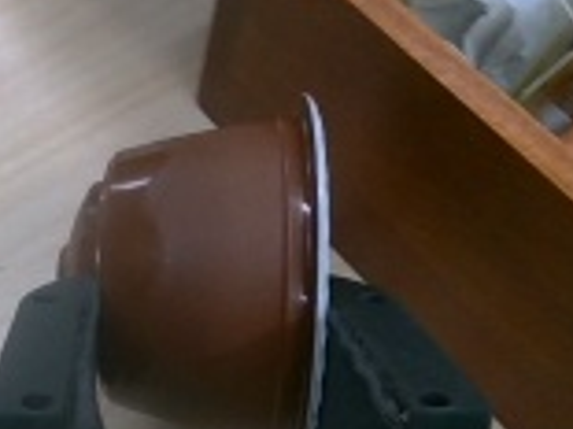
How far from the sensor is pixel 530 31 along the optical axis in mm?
145

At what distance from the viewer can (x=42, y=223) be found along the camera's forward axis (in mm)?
152

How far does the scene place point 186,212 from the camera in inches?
3.78

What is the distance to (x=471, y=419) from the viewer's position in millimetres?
75

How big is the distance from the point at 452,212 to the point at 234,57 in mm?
52

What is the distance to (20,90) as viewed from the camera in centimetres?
16.7

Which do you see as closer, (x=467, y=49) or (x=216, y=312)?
(x=216, y=312)

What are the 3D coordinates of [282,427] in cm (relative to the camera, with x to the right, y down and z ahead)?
(-0.1, 2.5, 9.6)

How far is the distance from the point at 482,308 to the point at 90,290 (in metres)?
0.07

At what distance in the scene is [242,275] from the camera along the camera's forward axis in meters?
0.09

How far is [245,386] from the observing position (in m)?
0.09

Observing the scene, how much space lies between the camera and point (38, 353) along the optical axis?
8.0cm

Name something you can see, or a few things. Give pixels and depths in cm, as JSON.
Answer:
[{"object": "brown capsule", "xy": [205, 279], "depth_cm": 9.3}]

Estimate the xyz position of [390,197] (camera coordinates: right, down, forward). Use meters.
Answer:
(0.017, -0.003, 0.145)

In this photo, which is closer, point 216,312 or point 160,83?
point 216,312
